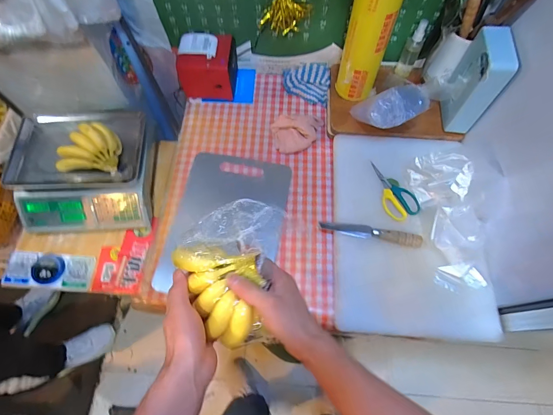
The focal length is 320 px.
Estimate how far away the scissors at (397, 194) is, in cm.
69.4
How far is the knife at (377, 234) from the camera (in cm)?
65.3
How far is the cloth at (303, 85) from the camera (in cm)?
83.7
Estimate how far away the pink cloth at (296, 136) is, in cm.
77.4
